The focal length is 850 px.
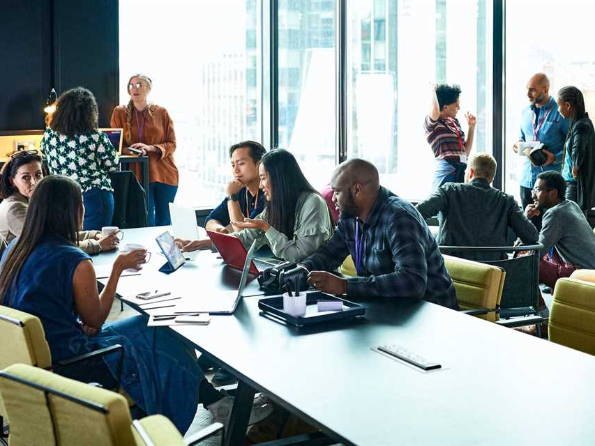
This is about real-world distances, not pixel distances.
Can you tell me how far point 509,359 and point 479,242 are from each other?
9.39ft

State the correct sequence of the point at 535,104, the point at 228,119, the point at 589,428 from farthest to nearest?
the point at 228,119 → the point at 535,104 → the point at 589,428

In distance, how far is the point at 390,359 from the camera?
2518mm

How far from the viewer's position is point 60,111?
6.22 meters

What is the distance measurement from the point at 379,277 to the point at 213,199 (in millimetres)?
5772

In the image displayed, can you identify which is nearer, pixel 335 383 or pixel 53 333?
pixel 335 383

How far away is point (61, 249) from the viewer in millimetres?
3175

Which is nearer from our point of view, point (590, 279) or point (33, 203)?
point (33, 203)

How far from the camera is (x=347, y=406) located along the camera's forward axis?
2.11 meters

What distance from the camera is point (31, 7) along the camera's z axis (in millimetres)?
7603

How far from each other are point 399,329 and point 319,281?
0.52 metres

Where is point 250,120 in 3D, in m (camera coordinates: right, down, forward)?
(-0.50, -1.09, 9.04)

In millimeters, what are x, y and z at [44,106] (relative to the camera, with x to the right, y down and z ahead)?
(-2295, -1053, 7742)

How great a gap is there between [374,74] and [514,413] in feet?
24.2

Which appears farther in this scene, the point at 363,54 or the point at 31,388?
the point at 363,54

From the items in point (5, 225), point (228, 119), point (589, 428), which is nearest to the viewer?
point (589, 428)

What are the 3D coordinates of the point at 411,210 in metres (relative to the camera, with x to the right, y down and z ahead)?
(0.48, -0.05, 3.56)

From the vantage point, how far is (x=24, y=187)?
14.9ft

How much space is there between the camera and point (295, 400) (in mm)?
2180

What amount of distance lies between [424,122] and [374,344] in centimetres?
529

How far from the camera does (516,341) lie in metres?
2.71

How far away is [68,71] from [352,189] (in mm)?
4985

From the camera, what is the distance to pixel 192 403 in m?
3.29
